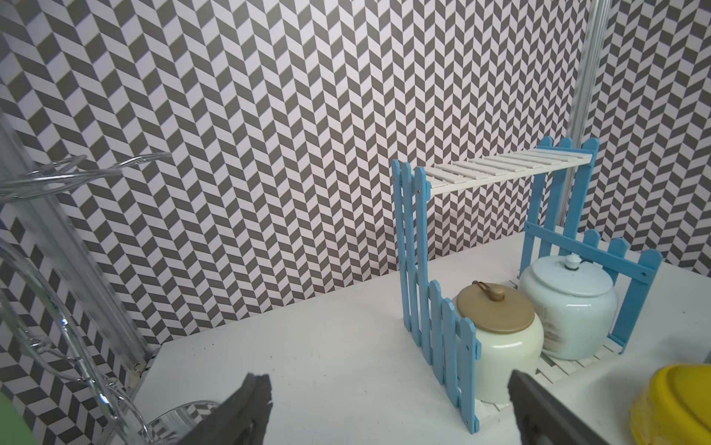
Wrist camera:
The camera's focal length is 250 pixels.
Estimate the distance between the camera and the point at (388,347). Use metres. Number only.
0.445
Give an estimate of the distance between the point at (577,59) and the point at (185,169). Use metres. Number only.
0.999
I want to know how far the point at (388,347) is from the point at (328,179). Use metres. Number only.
0.346
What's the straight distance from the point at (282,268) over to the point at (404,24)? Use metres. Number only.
0.559
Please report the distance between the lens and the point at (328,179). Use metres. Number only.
0.552
